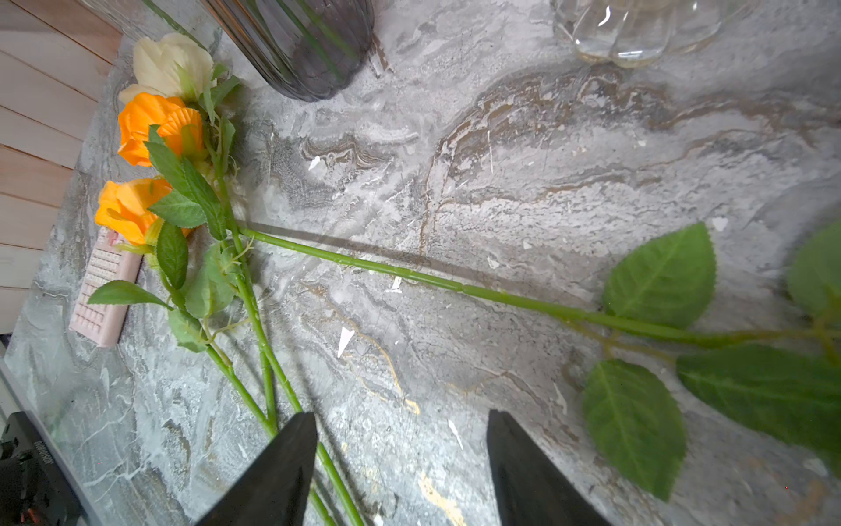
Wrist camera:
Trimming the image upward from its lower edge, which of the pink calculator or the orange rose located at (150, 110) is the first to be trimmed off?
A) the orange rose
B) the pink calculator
B) the pink calculator
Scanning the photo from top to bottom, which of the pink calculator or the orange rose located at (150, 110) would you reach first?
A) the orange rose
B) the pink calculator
A) the orange rose
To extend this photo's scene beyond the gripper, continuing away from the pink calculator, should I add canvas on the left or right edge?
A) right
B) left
A) right
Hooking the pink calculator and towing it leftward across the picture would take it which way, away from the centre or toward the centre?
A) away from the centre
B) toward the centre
A) away from the centre
